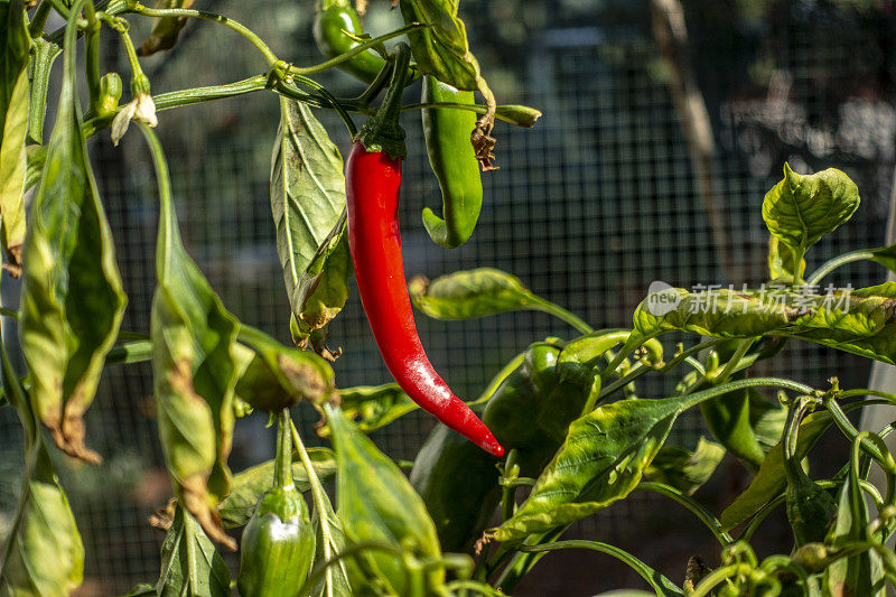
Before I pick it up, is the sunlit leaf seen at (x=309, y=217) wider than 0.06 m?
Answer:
no
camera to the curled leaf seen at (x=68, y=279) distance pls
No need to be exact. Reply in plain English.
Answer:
It's about 0.31 m away.
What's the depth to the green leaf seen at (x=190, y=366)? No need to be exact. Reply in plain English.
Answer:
Around 0.30 m.
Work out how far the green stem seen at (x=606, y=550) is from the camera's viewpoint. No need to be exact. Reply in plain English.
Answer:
Maybe 0.40 m.
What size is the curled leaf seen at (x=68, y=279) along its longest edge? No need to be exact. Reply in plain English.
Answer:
0.11 m.
